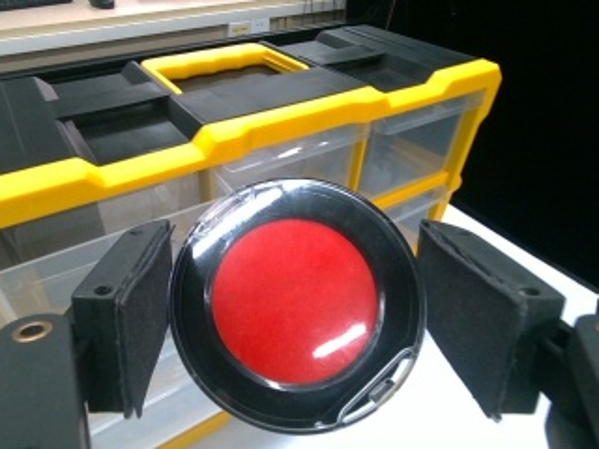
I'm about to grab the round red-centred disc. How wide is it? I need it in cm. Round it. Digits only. 3
